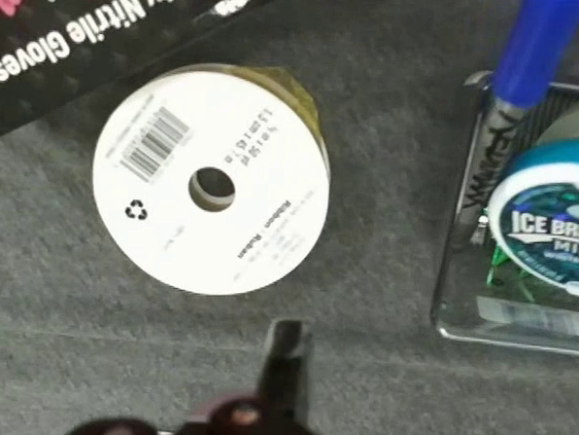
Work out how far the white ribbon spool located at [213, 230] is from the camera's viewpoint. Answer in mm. roughly 324 mm
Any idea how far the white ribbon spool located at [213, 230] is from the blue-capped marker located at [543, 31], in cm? roughly 17.8 cm
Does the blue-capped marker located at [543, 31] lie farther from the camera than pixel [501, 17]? no
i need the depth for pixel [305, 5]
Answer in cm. roughly 30.8 cm
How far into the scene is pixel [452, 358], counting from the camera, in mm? roughly 358 mm
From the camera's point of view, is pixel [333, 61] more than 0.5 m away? no
